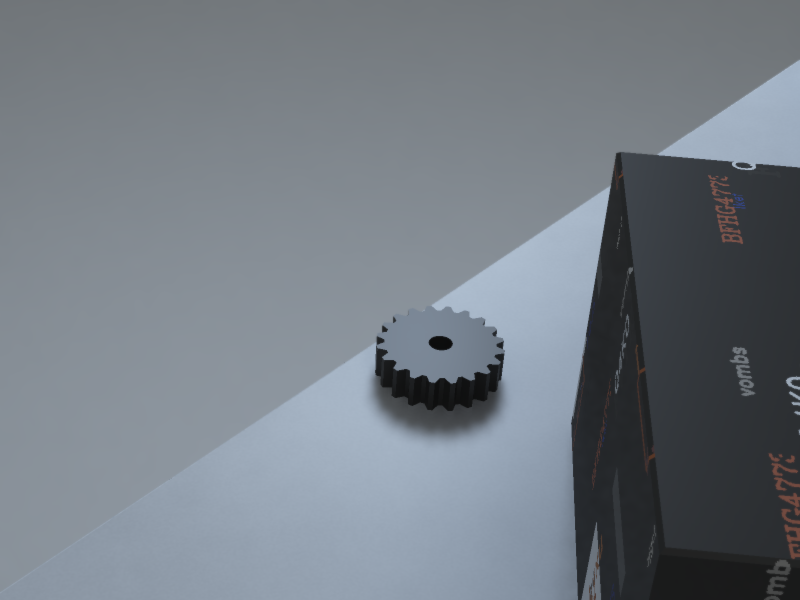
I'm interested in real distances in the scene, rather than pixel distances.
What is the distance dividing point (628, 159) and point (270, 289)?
1580 mm

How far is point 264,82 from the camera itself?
2.372 metres

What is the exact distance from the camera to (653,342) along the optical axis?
9.37 inches

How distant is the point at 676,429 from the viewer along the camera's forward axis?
219 mm

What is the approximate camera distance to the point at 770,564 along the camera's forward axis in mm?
196

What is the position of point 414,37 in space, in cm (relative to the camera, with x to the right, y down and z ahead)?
(2.7, -49.7, 256.3)

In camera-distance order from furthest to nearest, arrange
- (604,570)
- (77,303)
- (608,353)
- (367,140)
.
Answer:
(367,140) → (77,303) → (608,353) → (604,570)

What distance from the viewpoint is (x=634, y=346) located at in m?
0.241

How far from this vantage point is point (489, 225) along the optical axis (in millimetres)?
2024

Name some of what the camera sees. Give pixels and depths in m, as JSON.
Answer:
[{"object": "gear", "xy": [439, 358], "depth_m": 0.346}]

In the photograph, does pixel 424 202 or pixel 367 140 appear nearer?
pixel 424 202

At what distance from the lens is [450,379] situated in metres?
0.339

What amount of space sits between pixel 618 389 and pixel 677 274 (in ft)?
0.080

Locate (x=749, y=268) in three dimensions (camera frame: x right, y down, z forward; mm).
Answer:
(67, -6, 259)

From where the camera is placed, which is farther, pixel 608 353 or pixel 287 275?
pixel 287 275

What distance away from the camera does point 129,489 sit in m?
1.520

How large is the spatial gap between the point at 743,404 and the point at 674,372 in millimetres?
13

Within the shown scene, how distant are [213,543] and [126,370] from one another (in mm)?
1425
